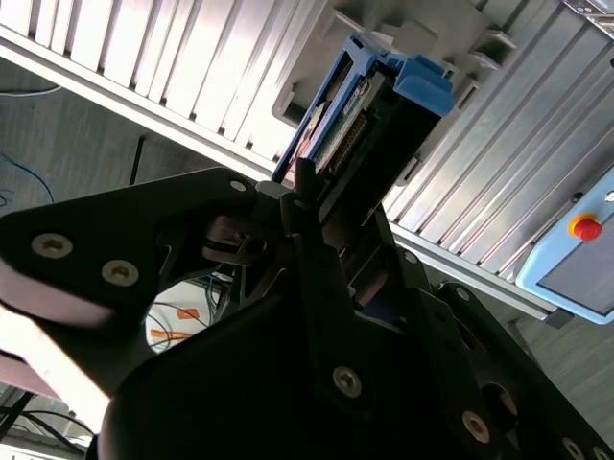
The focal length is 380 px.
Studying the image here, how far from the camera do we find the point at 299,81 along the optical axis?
0.46 metres

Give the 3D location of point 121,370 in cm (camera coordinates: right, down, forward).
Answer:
(-3.3, 2.5, 6.7)

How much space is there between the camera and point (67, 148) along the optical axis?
138.4cm

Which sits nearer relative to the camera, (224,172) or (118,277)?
(118,277)

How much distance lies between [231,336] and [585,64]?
55.5 centimetres

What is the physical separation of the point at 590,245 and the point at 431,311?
0.58m

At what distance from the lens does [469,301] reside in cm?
12.0

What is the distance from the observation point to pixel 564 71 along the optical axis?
45.1cm

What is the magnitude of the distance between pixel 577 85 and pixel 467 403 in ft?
1.74

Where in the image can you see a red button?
(587, 228)

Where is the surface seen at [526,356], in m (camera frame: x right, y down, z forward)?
(0.061, 0.036, 0.105)

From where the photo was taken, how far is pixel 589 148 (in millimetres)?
499

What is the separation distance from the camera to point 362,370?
0.07 m

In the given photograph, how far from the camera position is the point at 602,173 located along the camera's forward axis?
1.686 feet

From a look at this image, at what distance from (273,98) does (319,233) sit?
0.40m

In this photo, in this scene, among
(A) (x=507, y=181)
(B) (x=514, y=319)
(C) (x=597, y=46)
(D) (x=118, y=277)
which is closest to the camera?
(D) (x=118, y=277)

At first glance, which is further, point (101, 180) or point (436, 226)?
point (101, 180)

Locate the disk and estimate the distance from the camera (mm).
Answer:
(370, 119), 127 mm

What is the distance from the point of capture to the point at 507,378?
3.96 inches
